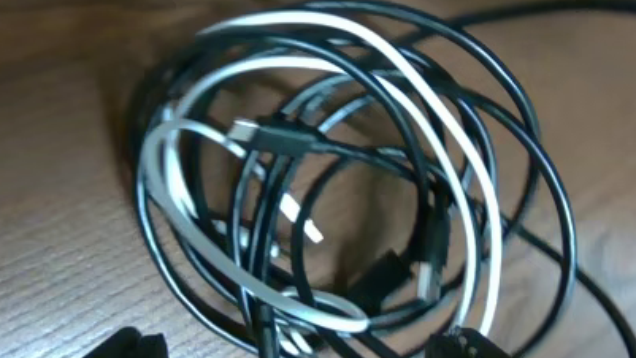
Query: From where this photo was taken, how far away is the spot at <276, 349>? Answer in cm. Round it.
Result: 17 cm.
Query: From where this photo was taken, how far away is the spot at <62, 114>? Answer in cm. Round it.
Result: 17 cm.
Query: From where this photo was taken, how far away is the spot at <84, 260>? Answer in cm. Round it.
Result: 17 cm.
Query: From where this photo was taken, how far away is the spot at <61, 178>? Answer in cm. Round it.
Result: 17 cm.
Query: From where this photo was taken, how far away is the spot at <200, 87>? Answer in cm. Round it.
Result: 15 cm.
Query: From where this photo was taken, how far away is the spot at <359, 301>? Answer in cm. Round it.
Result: 20 cm.
